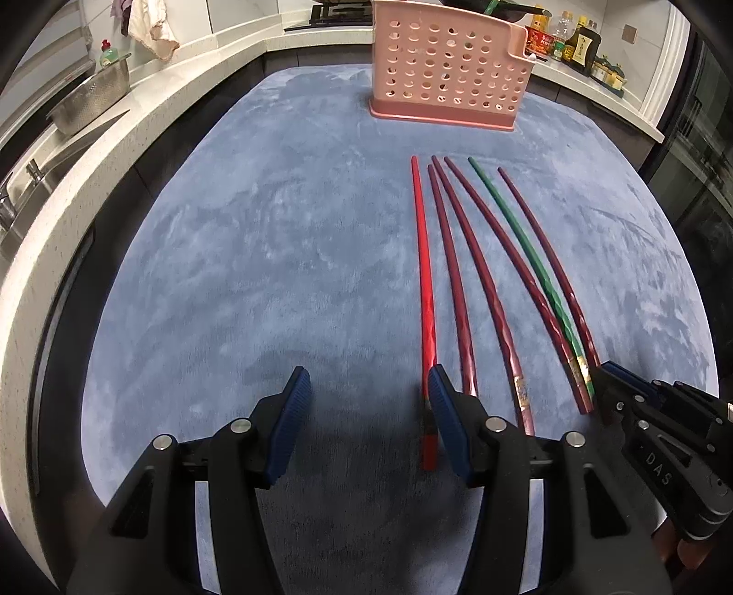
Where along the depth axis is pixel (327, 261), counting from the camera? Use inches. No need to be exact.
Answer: 7 in
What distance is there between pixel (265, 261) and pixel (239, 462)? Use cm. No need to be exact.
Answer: 14 cm
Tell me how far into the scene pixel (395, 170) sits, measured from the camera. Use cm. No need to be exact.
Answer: 23 cm
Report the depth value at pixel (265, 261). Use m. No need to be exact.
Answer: 0.18 m
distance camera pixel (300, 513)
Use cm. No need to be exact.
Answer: 11 cm
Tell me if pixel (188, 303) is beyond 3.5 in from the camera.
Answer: yes
